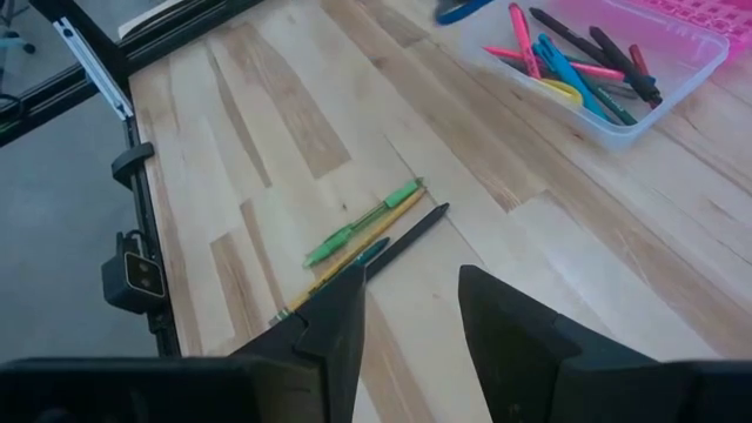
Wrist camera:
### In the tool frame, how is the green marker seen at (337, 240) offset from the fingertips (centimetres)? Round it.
left 5 cm / down 9 cm / forward 23 cm

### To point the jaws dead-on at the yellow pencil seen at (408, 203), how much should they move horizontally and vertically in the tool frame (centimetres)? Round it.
right 2 cm / down 6 cm

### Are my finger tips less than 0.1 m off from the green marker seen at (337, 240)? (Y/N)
N

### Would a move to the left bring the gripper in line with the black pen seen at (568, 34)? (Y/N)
N

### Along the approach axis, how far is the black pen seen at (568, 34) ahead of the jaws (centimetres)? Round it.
36 cm

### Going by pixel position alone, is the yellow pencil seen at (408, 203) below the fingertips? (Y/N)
N

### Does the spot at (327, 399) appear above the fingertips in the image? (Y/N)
N

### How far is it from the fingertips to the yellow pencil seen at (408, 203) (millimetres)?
259 mm

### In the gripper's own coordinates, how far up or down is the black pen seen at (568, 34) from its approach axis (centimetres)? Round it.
up 9 cm

